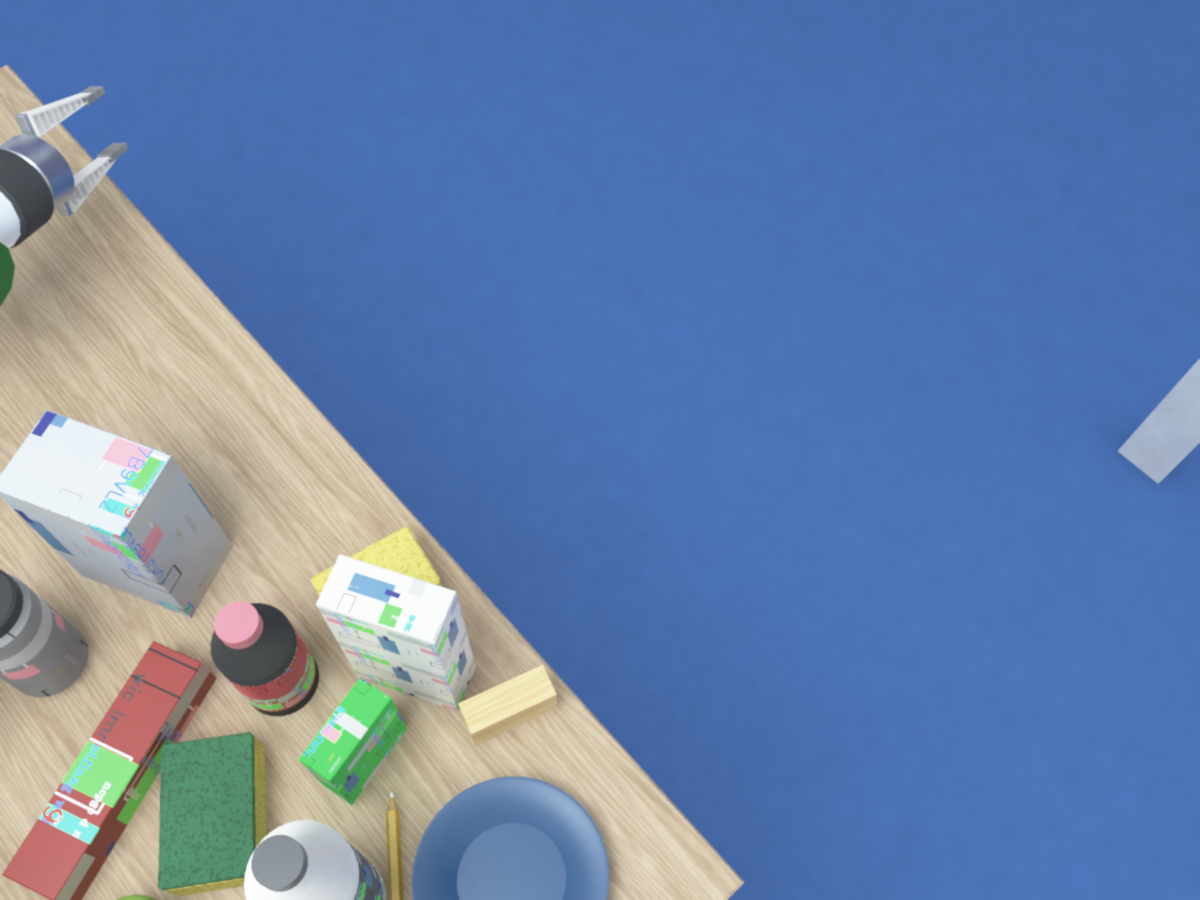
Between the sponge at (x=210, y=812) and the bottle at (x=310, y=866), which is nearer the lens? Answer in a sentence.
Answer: Checking the bottle at (x=310, y=866) against the sponge at (x=210, y=812), the one with less depth is the bottle.
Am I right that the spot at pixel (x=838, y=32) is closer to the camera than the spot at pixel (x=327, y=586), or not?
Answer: no
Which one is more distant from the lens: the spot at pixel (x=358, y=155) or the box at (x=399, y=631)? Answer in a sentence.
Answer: Of the pair the spot at pixel (x=358, y=155) and the box at (x=399, y=631), the one farther out is the spot at pixel (x=358, y=155).
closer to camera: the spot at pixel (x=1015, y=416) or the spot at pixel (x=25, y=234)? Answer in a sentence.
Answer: Between the spot at pixel (x=1015, y=416) and the spot at pixel (x=25, y=234), the one more in the foreground is the spot at pixel (x=25, y=234).
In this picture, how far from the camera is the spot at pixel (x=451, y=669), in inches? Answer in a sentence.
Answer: Along the camera's viewing axis, the spot at pixel (x=451, y=669) is 32.5 inches out.
